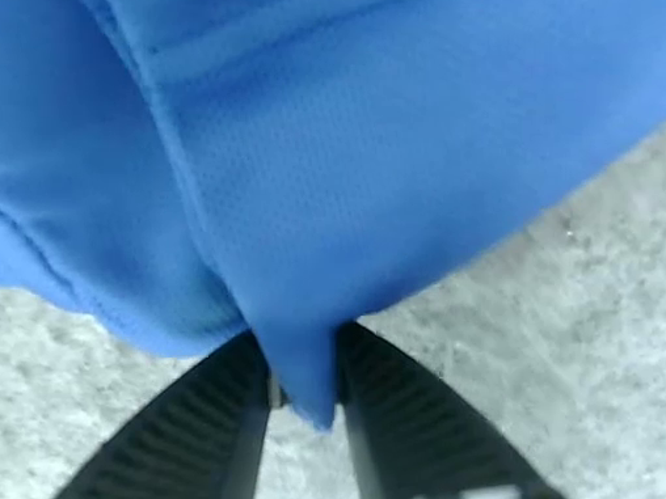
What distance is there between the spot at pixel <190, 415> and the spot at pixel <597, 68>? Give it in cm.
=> 9.3 cm
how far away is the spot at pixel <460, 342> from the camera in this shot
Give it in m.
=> 0.152 m
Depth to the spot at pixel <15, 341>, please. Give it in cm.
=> 14.3 cm
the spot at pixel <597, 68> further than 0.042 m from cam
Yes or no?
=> yes
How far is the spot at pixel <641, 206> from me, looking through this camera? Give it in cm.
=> 13.3 cm
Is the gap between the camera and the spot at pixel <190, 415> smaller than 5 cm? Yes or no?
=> no
